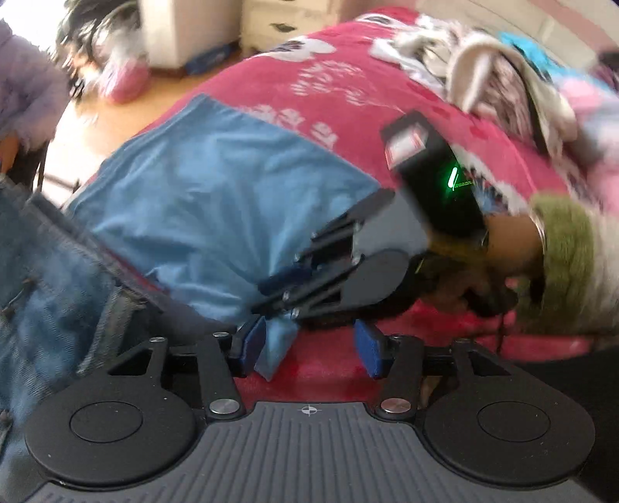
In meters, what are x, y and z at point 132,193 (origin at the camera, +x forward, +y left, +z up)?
(0.254, 0.186, 0.061)

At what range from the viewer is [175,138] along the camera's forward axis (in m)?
0.297

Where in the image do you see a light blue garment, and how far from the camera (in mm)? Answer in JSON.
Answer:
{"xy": [217, 193], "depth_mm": 274}

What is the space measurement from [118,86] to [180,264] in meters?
1.482

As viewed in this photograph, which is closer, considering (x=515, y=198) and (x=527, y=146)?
(x=515, y=198)

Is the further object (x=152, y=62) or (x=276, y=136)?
(x=152, y=62)

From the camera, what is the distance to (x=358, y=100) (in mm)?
425

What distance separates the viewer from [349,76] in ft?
1.537

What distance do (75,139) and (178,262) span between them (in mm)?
1430

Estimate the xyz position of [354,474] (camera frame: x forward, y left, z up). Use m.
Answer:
(0.041, -0.008, -0.040)

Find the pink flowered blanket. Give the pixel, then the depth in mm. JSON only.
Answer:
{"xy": [348, 85], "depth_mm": 447}

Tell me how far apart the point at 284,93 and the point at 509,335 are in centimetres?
44.6

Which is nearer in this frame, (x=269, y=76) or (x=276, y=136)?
(x=276, y=136)

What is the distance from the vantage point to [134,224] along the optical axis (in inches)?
9.45

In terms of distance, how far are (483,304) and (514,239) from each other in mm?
51

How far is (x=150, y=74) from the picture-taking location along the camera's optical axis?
126.2cm

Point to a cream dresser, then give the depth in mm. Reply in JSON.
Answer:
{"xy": [293, 15], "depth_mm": 1060}

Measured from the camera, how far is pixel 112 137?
101.2cm

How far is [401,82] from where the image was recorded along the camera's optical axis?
1.648ft

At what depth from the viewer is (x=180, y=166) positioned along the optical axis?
28.1cm
